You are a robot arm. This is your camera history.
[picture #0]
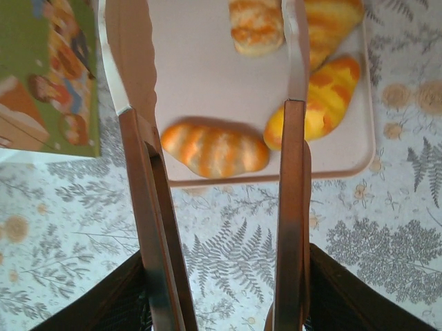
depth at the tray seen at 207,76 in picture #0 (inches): 13
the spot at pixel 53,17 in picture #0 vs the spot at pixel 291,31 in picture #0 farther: spot at pixel 53,17 in picture #0
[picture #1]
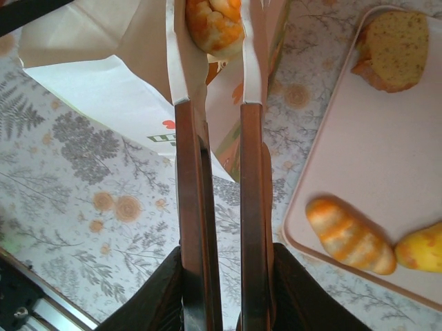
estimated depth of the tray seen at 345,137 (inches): 15
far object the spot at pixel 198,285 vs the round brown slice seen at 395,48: round brown slice seen at 395,48
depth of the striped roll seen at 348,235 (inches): 13
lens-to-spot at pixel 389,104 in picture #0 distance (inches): 12
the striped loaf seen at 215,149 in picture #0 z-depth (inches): 12
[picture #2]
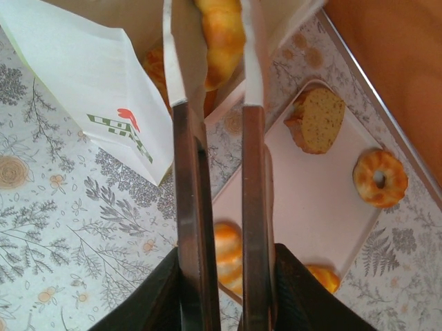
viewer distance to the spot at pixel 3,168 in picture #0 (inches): 16
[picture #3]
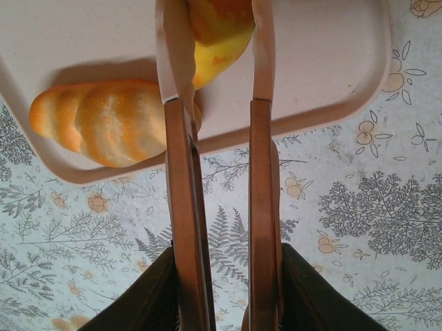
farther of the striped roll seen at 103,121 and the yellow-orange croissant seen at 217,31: striped roll
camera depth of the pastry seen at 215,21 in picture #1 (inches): 4
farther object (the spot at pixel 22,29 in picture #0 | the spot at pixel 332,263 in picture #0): spot at pixel 22,29 in picture #0
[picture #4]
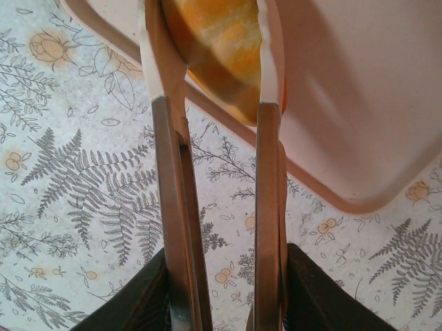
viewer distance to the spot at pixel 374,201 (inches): 8
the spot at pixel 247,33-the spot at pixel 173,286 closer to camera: spot at pixel 173,286
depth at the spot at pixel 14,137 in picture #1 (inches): 17
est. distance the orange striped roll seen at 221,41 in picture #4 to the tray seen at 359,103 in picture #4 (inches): 5
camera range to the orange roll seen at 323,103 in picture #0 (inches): 11
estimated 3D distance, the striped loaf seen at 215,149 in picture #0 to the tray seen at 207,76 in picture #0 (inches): 4
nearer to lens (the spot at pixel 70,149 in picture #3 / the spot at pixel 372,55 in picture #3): spot at pixel 372,55 in picture #3
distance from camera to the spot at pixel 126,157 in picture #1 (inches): 16
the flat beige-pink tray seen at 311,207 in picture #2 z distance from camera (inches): 18
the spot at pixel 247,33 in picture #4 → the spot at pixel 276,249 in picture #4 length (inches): 3
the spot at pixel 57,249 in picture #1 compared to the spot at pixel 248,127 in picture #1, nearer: spot at pixel 248,127 in picture #1
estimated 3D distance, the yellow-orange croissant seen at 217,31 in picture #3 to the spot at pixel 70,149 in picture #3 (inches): 5
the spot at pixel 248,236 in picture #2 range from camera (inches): 3
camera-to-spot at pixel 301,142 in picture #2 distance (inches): 17
